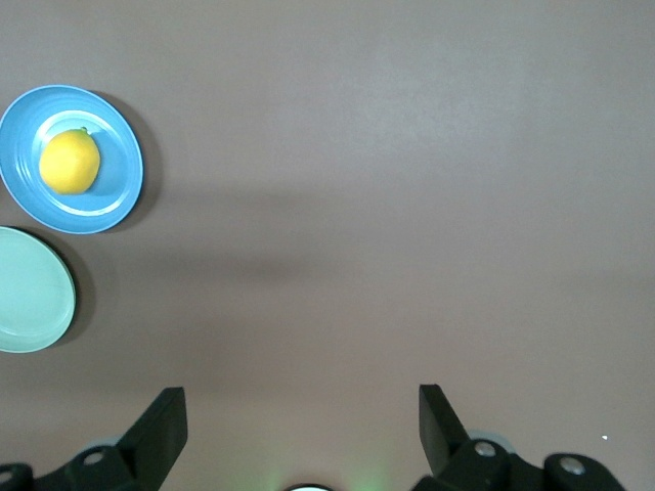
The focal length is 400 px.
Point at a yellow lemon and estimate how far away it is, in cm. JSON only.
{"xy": [70, 162], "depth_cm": 50.2}
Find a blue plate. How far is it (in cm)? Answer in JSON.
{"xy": [116, 205], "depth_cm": 56.2}
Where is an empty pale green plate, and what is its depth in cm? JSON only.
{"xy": [31, 292], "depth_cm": 60.0}
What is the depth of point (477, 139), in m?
0.538
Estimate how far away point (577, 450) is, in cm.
64.8
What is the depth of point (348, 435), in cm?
65.3
